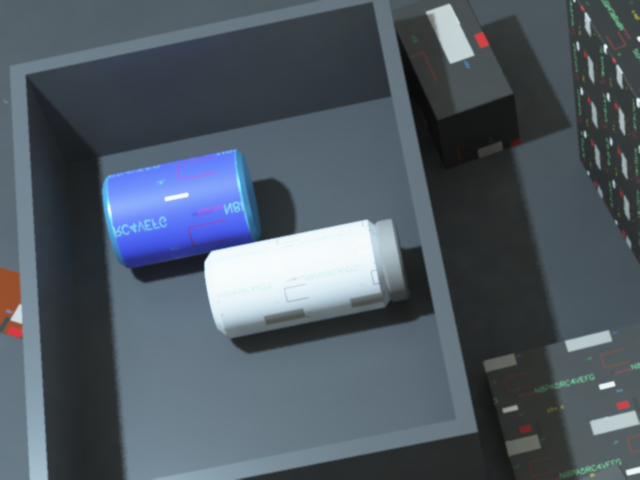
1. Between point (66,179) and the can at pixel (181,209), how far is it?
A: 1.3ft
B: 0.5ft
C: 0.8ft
B
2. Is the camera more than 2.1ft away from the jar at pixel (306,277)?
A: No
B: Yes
B
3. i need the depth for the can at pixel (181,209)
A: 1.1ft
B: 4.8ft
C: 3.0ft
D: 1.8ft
B
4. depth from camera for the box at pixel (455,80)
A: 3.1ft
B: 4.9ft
B
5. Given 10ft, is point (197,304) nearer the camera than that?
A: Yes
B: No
A
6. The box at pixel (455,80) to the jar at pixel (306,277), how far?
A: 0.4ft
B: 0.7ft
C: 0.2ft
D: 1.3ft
B
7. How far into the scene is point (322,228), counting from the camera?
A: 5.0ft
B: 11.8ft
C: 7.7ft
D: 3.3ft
A
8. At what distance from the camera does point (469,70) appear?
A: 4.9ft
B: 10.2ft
A
